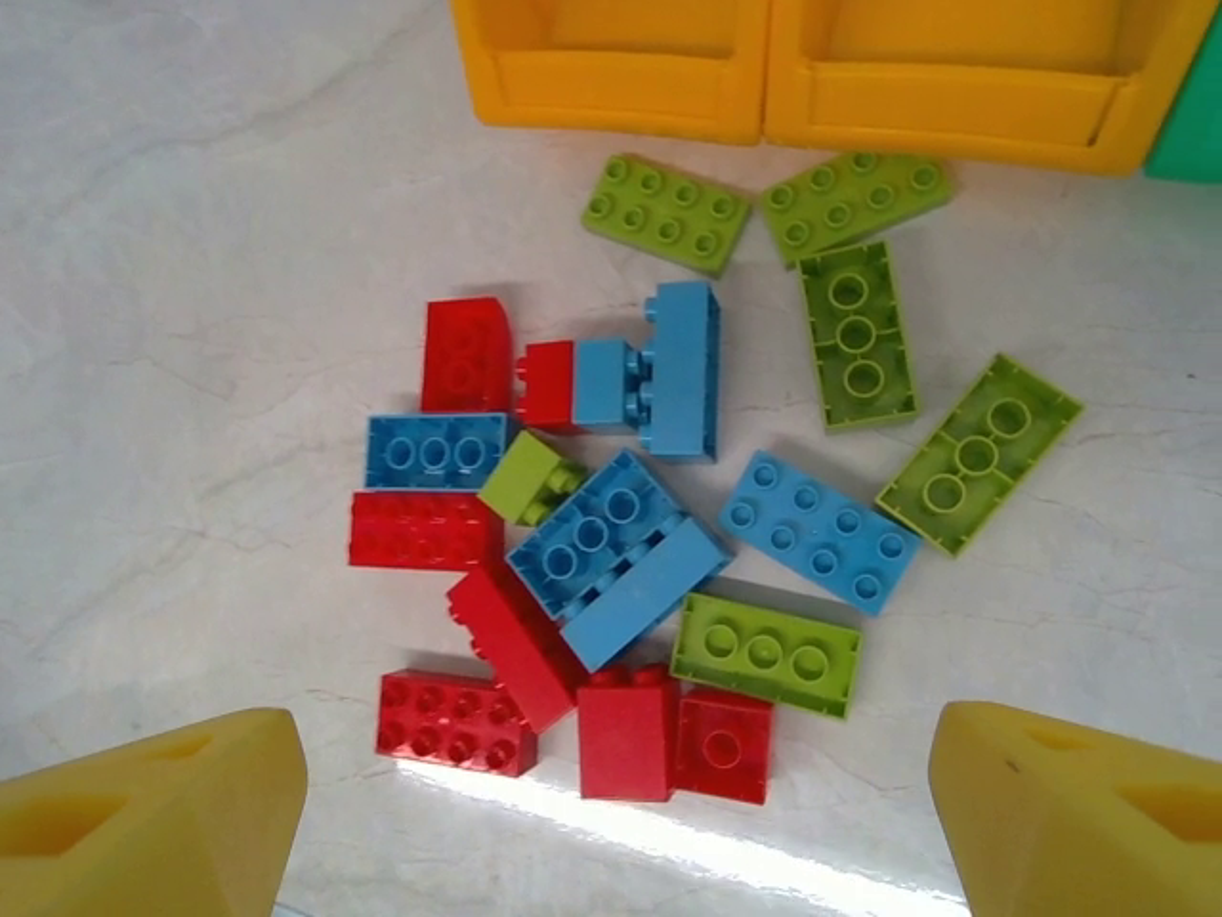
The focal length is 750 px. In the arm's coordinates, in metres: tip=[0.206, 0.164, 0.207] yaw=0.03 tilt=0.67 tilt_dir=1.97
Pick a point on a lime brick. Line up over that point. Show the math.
Lime brick: at (766, 654)
Going straight down, the gripper lands at: (756, 638)
Error right in the picture ≈ 0.003 m
Error up in the picture ≈ -0.005 m
Picture right, in the arm's axes = (cos(yaw), sin(yaw)) = (cos(0.03), sin(0.03)) = (1.000, 0.030)
Picture up, in the arm's axes = (-sin(yaw), cos(yaw)) = (-0.030, 1.000)
Move = error right × picture right + error up × picture up = 0.003 × (1.000, 0.030) + (-0.005) × (-0.030, 1.000) = (0.003, -0.005) m
New position = tip + move = (0.206, 0.164) + (0.003, -0.005) = (0.209, 0.159) m
Length of the move = √(0.003² + (-0.005)²) = 0.006 m
Already lined up (within 0.02 m)? 0.006 < 0.02, so yes
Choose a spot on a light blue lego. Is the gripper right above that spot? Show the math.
Light blue lego: at (631, 606)
Going straight down, the gripper lands at: (756, 638)
Error right in the picture ≈ -0.042 m
Error up in the picture ≈ 0.012 m
Picture right, in the arm's axes = (cos(yaw), sin(yaw)) = (cos(0.03), sin(0.03)) = (1.000, 0.030)
Picture up, in the arm's axes = (-sin(yaw), cos(yaw)) = (-0.030, 1.000)
Move = error right × picture right + error up × picture up = -0.042 × (1.000, 0.030) + 0.012 × (-0.030, 1.000) = (-0.042, 0.011) m
New position = tip + move = (0.206, 0.164) + (-0.042, 0.011) = (0.164, 0.175) m
Length of the move = √((-0.042)² + 0.011²) = 0.043 m
Lined up (within 0.02 m)? 0.043 ≥ 0.02, so no
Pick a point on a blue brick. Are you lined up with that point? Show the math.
Blue brick: at (804, 524)
Going straight down, the gripper lands at: (756, 638)
Error right in the picture ≈ 0.019 m
Error up in the picture ≈ 0.039 m
Picture right, in the arm's axes = (cos(yaw), sin(yaw)) = (cos(0.03), sin(0.03)) = (1.000, 0.030)
Picture up, in the arm's axes = (-sin(yaw), cos(yaw)) = (-0.030, 1.000)
Move = error right × picture right + error up × picture up = 0.019 × (1.000, 0.030) + 0.039 × (-0.030, 1.000) = (0.018, 0.040) m
New position = tip + move = (0.206, 0.164) + (0.018, 0.040) = (0.224, 0.204) m
Length of the move = √(0.018² + 0.040²) = 0.044 m
Lined up (within 0.02 m)? 0.044 ≥ 0.02, so no
